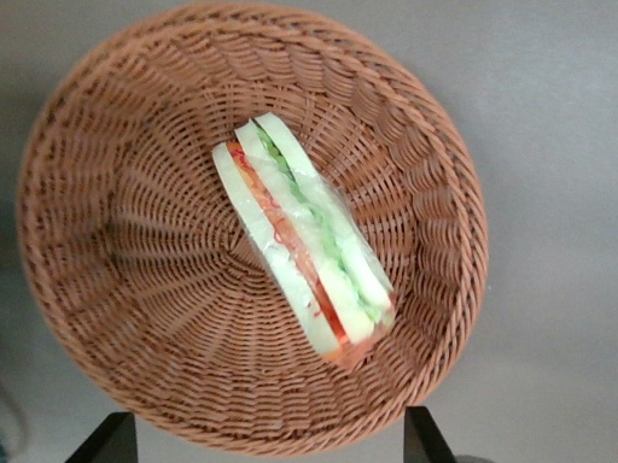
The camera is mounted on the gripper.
1. What's the distance from my viewpoint to the round reddish-brown basket near (86, 156), in m? No need to be exact.
0.31
2. What's the distance from my viewpoint to the sandwich near (304, 253), in m? No need to be exact.
0.26
3. What's the distance from my viewpoint to pixel (581, 241), in m? No need to be exact.
0.31
4. What's the distance from my viewpoint to pixel (202, 224), in m? No need to be exact.
0.33
